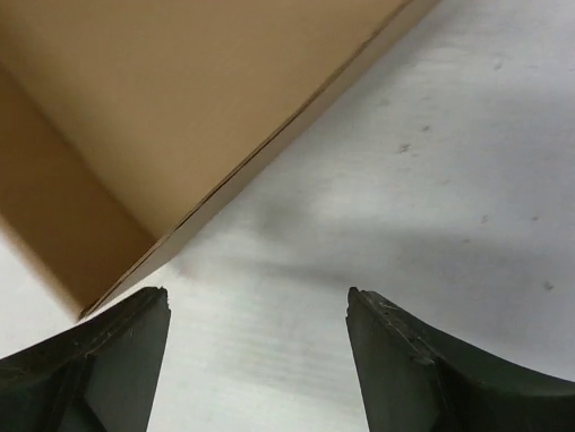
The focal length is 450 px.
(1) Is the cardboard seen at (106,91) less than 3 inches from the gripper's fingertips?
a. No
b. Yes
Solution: a
